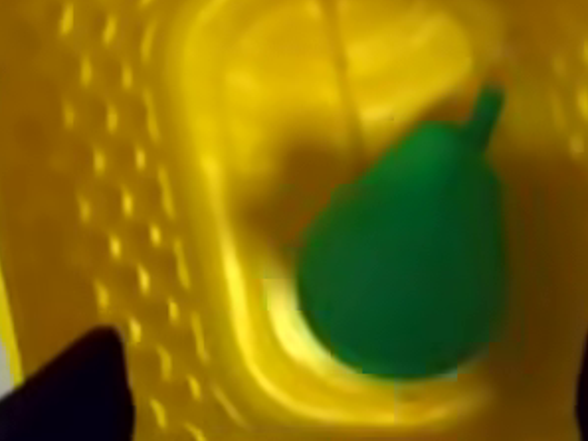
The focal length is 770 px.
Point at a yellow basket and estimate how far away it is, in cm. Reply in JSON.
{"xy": [74, 101], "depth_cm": 21.8}
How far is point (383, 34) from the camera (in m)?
0.268
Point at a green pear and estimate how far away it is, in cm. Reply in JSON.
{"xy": [404, 250], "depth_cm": 25.4}
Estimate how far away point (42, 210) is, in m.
0.196
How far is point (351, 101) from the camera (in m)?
0.269
